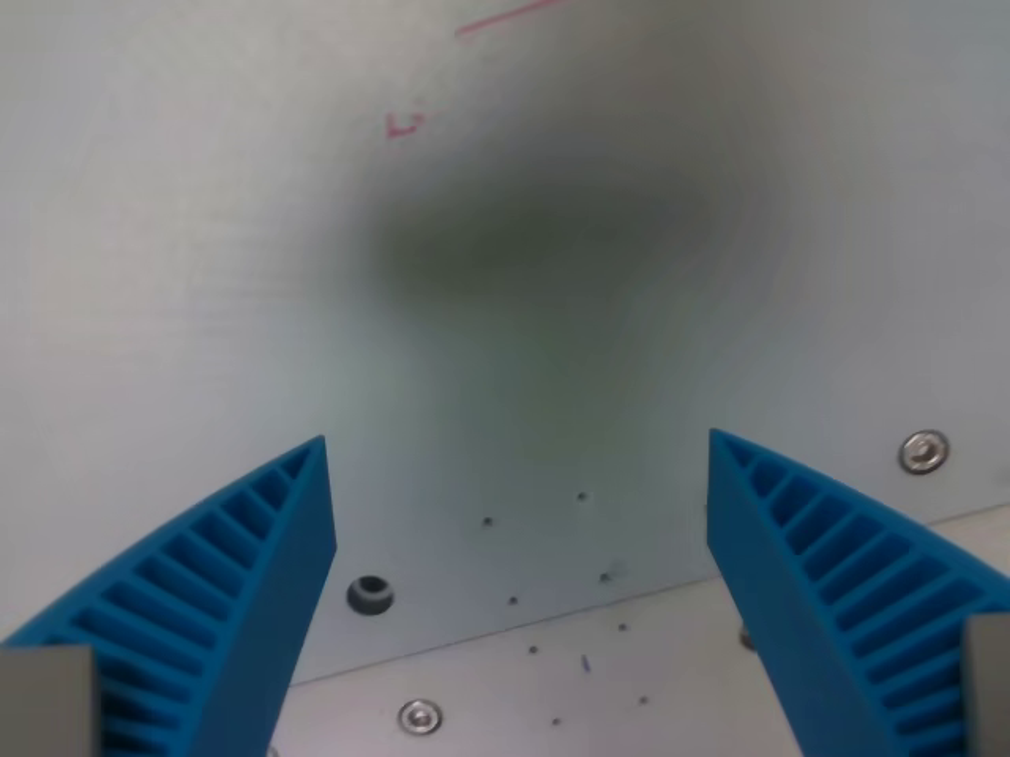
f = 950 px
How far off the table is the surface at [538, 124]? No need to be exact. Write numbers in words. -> Zero centimetres
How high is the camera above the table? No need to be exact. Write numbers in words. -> Thirty-one centimetres
